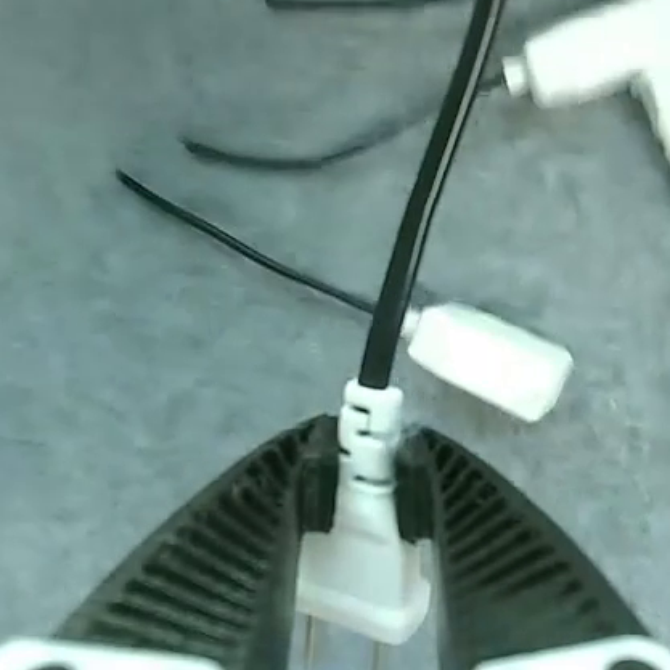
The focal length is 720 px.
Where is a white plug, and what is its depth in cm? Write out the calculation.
Position in the image: (489, 357)
Endpoints: (466, 391), (500, 318)
Apparent size = sqrt((500 - 466)^2 + (391 - 318)^2) = 81 px
Physical size ≈ 2.7 cm
Distance from the camera = focal length * physical size / apparent size = 720 * 2.7 / 81 = 24.0 cm
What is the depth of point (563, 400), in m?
0.248
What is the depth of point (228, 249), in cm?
27.2
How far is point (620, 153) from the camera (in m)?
0.247
